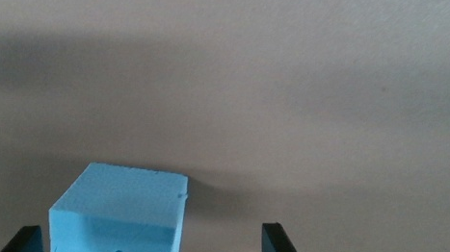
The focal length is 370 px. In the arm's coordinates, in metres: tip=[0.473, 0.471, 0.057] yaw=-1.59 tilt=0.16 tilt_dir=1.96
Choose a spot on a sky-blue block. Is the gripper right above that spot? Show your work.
Sky-blue block: pixel (118, 250)
Where the gripper would land: (153, 233)
Gap right in the picture ≈ -0.016 m
Gap up in the picture ≈ -0.007 m
Picture right, in the arm's axes = (cos(yaw), sin(yaw)) = (cos(-1.59), sin(-1.59)) = (-0.019, -1.000)
Picture up, in the arm's axes = (-sin(yaw), cos(yaw)) = (1.000, -0.019)
Move = gap right × picture right + gap up × picture up = -0.016 × (-0.019, -1.000) + (-0.007) × (1.000, -0.019) = (-0.007, 0.016) m
Target = tip + move = (0.473, 0.471) + (-0.007, 0.016) = (0.466, 0.487) m
Distance to move = √((-0.007)² + 0.016²) = 0.017 m
Lined up (within 0.02 m)? 0.017 < 0.02, so yes
